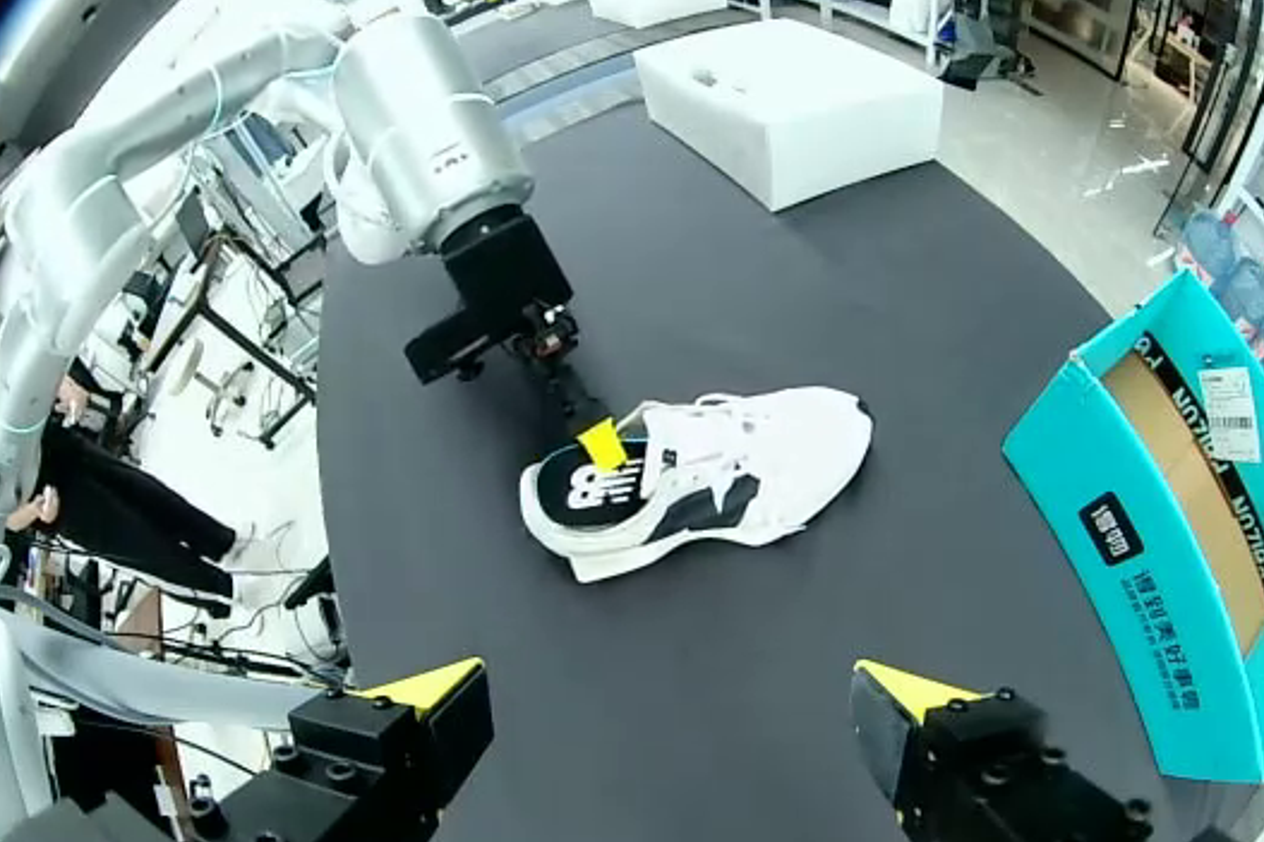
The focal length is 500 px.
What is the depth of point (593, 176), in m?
0.662
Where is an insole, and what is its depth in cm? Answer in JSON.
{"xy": [579, 495], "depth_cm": 37.0}
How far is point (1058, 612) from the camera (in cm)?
34.1
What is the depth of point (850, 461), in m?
0.390
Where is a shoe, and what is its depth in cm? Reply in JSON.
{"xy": [739, 471], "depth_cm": 37.1}
